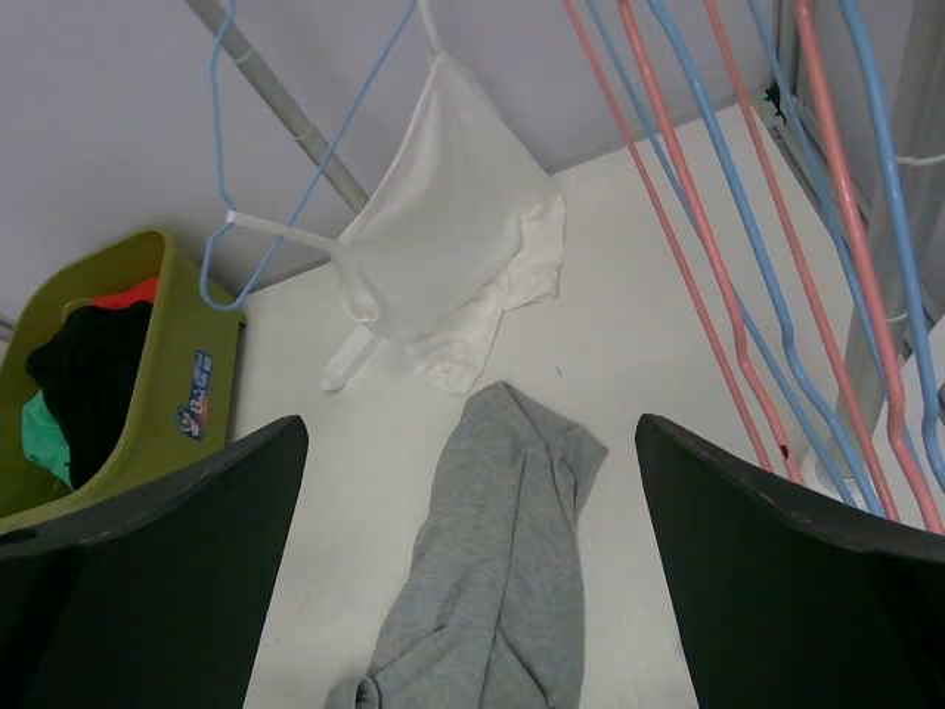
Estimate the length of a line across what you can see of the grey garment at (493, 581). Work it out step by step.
True span ≈ 18.1 cm
Endpoints: (415, 545), (583, 624)
Span in the image = √((583 − 415)² + (624 − 545)²) = 186 px
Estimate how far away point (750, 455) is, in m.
0.499
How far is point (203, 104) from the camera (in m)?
0.655
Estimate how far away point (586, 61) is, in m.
0.656
